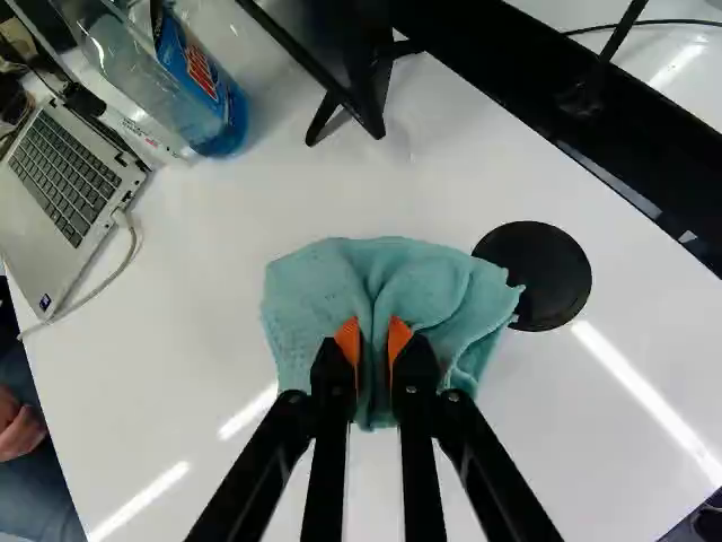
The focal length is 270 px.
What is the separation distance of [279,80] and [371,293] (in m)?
0.291

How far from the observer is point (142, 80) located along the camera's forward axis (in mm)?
211

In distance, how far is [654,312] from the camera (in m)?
0.188

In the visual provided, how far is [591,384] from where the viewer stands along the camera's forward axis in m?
0.189

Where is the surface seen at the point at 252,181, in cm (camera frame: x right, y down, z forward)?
(-12.9, -10.8, 29.0)

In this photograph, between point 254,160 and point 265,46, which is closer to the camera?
point 254,160

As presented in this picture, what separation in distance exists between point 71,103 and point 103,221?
0.144 m

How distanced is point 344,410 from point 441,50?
1.134 ft

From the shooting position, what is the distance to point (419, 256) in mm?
190

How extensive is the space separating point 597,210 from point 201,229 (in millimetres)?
373

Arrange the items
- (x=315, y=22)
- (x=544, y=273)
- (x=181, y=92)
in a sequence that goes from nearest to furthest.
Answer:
(x=315, y=22), (x=544, y=273), (x=181, y=92)

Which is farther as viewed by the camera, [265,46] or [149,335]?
[265,46]

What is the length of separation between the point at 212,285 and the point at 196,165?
0.494ft

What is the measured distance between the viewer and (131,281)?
0.983 feet

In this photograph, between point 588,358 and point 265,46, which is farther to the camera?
point 265,46

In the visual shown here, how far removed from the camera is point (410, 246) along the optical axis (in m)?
0.193

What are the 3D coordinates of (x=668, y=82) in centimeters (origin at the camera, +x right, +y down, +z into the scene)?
(24.3, -16.2, 20.7)

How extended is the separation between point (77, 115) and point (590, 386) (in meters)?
0.682

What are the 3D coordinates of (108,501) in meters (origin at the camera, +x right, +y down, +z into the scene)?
(-0.260, 0.219, 0.253)

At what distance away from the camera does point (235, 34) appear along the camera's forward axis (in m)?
0.342

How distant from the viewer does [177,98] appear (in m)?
0.233

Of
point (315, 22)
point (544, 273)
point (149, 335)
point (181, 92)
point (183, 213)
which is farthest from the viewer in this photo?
point (183, 213)

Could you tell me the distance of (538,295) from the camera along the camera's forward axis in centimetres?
20.7
